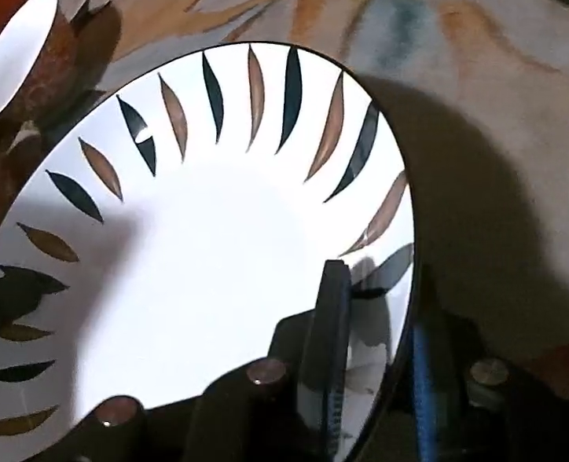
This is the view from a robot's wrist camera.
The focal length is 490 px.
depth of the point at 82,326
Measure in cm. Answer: about 20.2 centimeters
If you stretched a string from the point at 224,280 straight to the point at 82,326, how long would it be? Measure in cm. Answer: about 7.9 centimeters
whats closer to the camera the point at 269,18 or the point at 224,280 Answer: the point at 224,280
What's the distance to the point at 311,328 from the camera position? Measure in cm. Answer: about 10.1 centimeters
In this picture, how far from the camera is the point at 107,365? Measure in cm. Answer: about 19.1 centimeters
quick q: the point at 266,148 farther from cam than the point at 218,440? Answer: yes
